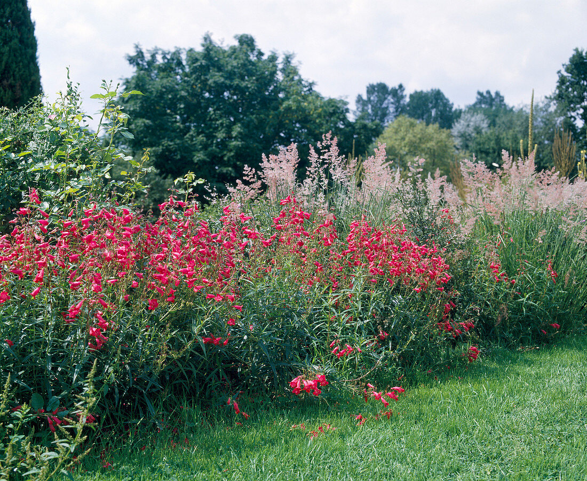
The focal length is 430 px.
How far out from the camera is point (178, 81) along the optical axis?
65.0ft

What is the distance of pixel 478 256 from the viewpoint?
4637 millimetres

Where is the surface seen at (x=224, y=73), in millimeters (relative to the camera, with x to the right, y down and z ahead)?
(-3032, -7316, 19078)

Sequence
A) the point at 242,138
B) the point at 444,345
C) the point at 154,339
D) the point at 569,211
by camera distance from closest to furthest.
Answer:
the point at 154,339
the point at 444,345
the point at 569,211
the point at 242,138

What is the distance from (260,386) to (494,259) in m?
2.94

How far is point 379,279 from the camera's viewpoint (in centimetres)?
357

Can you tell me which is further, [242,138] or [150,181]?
[242,138]

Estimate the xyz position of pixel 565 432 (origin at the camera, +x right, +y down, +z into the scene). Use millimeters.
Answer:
(1593, 1122, 2543)

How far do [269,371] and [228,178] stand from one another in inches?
651

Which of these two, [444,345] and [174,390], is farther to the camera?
[444,345]

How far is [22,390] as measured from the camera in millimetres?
2137

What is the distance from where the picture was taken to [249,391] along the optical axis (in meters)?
2.87

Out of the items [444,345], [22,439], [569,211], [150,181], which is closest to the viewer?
[22,439]

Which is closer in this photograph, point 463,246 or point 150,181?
point 463,246

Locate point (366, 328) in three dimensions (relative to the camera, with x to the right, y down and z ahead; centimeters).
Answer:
(57, 68, 337)

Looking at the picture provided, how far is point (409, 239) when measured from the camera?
422 cm

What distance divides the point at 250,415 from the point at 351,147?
19915 mm

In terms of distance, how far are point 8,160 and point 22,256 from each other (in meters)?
2.15

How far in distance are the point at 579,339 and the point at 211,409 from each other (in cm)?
396

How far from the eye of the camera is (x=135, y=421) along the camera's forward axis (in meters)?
2.32

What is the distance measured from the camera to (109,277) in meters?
2.44

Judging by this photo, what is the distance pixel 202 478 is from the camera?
6.45ft

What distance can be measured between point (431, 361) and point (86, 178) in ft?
10.1
